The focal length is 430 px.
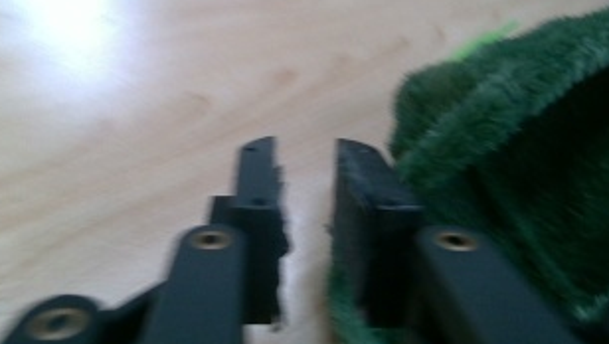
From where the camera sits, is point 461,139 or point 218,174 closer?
point 461,139

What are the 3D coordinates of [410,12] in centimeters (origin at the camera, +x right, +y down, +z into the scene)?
(6.7, -10.2, 28.1)

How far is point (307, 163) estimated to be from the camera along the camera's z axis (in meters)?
0.181

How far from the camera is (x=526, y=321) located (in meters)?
0.058

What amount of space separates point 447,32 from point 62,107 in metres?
0.229

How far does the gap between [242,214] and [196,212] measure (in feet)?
0.252

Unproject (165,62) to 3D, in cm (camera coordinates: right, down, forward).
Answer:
(-6.4, -5.0, 19.1)

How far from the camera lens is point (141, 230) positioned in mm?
141

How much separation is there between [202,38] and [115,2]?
0.048m

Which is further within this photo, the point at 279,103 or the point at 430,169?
the point at 279,103

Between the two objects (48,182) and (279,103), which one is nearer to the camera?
(48,182)

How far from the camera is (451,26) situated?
0.285 m

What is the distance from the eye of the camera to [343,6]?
0.263 metres

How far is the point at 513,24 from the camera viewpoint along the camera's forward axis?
312 millimetres

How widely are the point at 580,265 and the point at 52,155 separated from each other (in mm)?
200

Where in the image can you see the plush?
[536,159]

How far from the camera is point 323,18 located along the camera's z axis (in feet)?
0.817

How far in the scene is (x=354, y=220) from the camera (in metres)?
0.088
